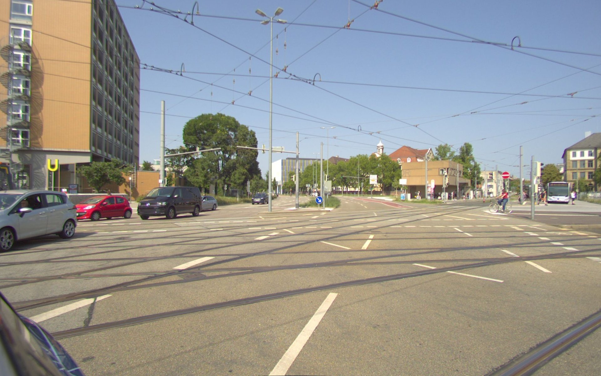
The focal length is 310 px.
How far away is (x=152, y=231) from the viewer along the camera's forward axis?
11976mm

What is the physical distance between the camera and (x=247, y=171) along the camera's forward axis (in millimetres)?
75472

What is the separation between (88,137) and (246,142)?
30.4 metres

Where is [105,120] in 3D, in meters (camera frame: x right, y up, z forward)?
(-34.80, 11.72, 57.00)

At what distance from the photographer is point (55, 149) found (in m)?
46.4

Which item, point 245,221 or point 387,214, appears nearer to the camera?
point 245,221

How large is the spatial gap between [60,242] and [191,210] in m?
11.4

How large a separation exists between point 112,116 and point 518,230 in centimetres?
6833

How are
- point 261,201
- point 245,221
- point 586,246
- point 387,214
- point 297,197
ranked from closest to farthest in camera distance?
1. point 586,246
2. point 245,221
3. point 387,214
4. point 297,197
5. point 261,201

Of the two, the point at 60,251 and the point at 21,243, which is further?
the point at 21,243

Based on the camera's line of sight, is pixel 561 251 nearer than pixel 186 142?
Yes

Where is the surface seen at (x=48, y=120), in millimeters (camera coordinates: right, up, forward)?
(-36582, 9585, 46194)

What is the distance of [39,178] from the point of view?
4602cm

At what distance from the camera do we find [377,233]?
36.2 feet

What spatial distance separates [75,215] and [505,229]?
1586 cm

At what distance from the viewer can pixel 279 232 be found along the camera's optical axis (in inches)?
448

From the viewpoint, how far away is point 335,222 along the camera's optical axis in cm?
1554

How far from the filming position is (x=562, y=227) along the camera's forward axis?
43.0 ft

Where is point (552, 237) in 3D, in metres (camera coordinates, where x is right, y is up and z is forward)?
(8.32, -1.60, 10.14)

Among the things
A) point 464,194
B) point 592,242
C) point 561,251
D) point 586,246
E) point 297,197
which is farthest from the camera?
point 464,194

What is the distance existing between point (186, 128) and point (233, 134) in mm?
11022

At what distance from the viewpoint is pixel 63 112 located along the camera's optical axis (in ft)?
154

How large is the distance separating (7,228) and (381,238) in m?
10.3
